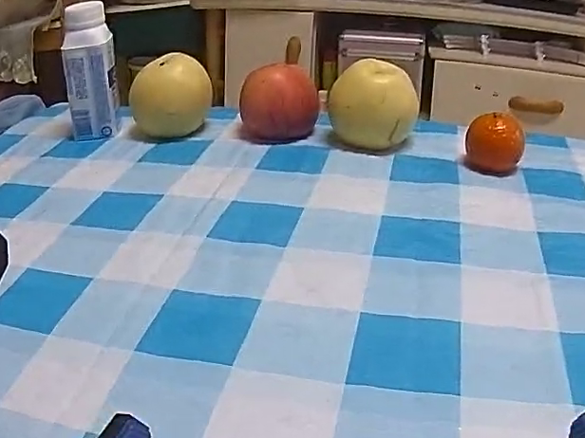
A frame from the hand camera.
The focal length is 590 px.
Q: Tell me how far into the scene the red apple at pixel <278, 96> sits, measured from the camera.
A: 49.3 cm
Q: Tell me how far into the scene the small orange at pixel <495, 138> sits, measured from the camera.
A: 46.7 cm
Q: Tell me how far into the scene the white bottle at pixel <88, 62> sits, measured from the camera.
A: 48.1 cm
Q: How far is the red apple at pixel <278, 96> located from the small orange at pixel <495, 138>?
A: 19.0 cm
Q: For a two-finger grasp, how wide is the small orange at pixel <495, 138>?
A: 5.0 cm
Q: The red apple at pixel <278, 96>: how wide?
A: 7.0 cm
